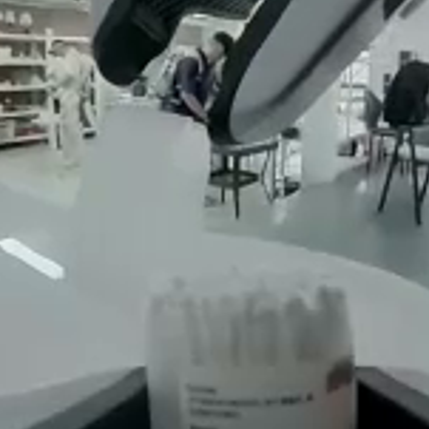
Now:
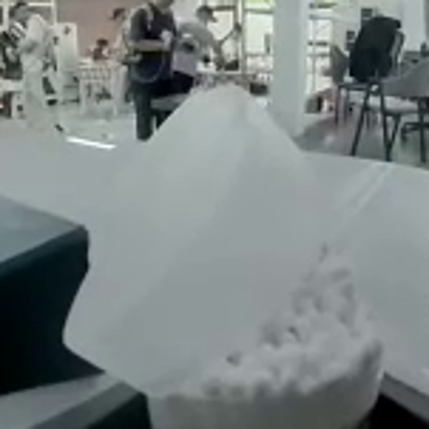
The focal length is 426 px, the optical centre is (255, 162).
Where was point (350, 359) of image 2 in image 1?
moved
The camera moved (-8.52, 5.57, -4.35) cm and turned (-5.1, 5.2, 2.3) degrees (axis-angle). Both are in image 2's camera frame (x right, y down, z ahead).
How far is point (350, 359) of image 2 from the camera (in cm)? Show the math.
Same point in image 1: it moved, so can't triangulate
Depth by eye ≈ 8.0 cm
